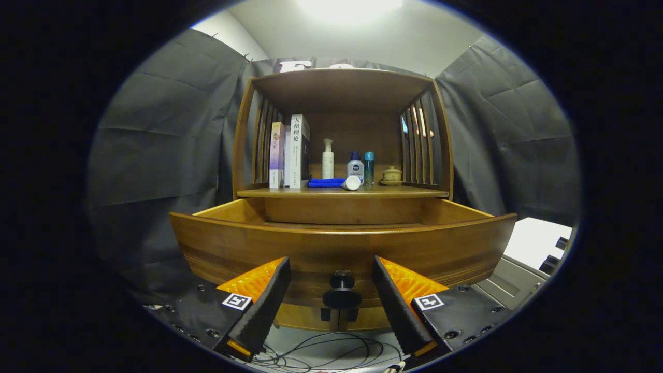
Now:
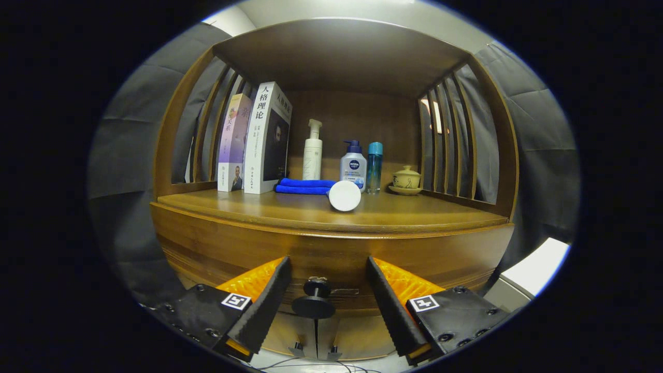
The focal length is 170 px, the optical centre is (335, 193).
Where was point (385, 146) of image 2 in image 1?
[376, 154]
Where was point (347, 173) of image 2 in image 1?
[352, 173]
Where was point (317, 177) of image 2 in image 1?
[332, 177]
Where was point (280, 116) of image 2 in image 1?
[305, 137]
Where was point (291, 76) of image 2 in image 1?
[308, 105]
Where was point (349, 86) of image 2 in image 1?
[348, 110]
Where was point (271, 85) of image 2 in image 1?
[300, 117]
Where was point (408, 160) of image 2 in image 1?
[394, 160]
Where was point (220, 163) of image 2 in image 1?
[271, 170]
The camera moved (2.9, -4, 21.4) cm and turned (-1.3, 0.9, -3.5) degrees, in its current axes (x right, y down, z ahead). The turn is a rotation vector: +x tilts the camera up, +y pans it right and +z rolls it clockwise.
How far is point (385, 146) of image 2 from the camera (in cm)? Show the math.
Match in image 1: (376, 154)
Lens distortion: too large to triangulate
Depth ≈ 48.5 cm
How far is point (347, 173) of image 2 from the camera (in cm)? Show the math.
Match in image 1: (352, 173)
Lens distortion: small
Corrected for the turn = (352, 173) rotated by (1.3, -0.9, 3.5) degrees = (351, 170)
Parallax in x = 351 - 347 = 4 px, too small to triangulate
Depth ≈ 38.3 cm
